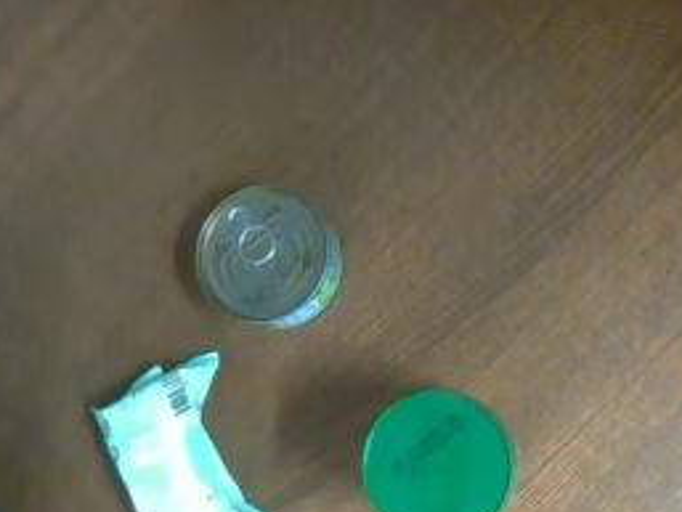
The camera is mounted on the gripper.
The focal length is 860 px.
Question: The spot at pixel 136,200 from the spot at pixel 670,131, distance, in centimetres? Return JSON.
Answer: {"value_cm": 30.6}

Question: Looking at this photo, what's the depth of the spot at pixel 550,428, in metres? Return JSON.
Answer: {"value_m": 0.442}

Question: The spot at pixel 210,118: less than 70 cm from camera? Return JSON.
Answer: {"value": true}

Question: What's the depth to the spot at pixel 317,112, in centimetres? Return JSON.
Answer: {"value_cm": 51.1}

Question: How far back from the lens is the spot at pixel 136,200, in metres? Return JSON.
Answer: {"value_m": 0.527}

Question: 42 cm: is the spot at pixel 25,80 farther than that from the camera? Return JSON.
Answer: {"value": true}

